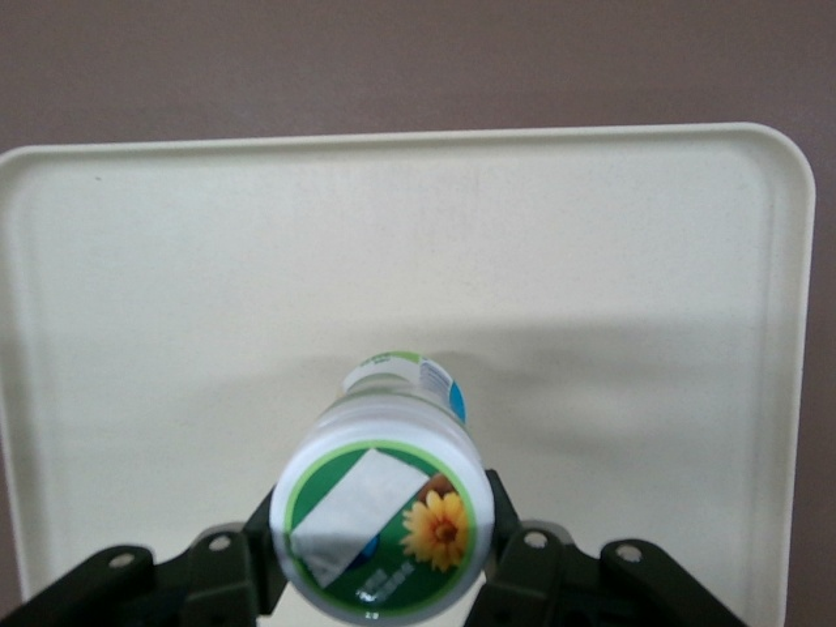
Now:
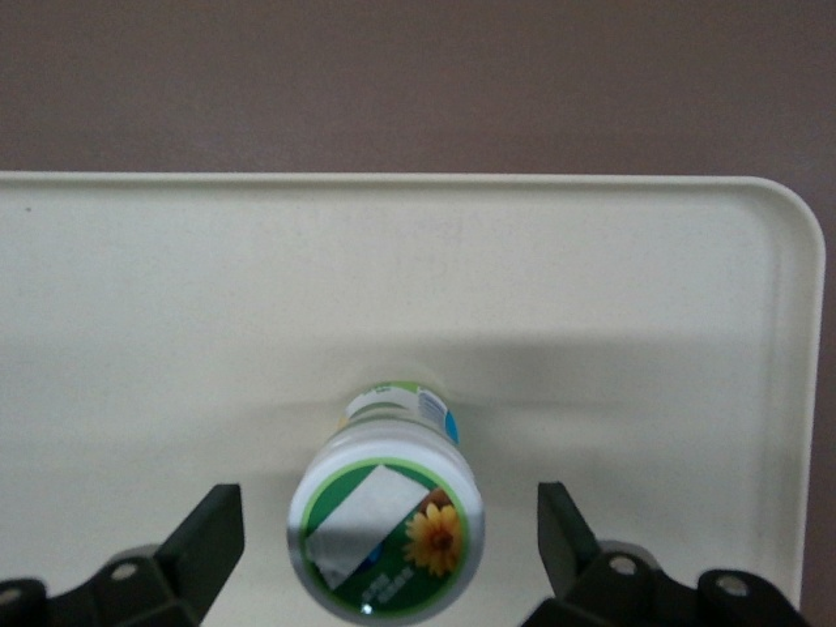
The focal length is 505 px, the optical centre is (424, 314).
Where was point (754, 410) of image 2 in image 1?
[751, 341]
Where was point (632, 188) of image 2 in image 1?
[635, 139]
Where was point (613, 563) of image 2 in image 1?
on the gripper
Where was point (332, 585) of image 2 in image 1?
moved
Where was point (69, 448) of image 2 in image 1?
[142, 387]
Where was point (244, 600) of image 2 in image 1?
hidden
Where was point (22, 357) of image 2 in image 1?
[99, 308]
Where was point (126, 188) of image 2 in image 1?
[180, 156]
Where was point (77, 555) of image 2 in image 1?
[153, 478]
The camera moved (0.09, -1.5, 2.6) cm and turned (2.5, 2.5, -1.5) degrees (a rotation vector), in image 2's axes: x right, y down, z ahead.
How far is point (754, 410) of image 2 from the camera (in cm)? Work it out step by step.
Same point in image 1: (751, 341)
Lens distortion: small
With the camera's turn undone = (751, 341) rotated by (-2.5, -2.5, 1.5) degrees = (721, 370)
Parallax in y = 370 − 410 = -40 px
Pixels from centre = 370 − 314 = 56 px
Depth = (focal length × move down − pixels from centre × move ahead) / parallax = (505 × (-1.5) − 56 × 2.6) / (-40) = (-757.5 − 145.6) / (-40) = -903.1 / (-40) = 22.6 cm
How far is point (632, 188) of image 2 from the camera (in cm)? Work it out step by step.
Same point in image 1: (635, 139)
Lens distortion: small
With the camera's turn undone = (635, 139) rotated by (-2.5, -2.5, 1.5) degrees = (611, 171)
Parallax in x = 611 − 632 = -21 px
Pixels from centre = 611 − 424 = 187 px
Depth = (focal length × move right − pixels from centre × move ahead) / parallax = (505 × 0.09 − 187 × 2.6) / (-21) = (45.45 − 486.2) / (-21) = -440.75 / (-21) = 21.0 cm
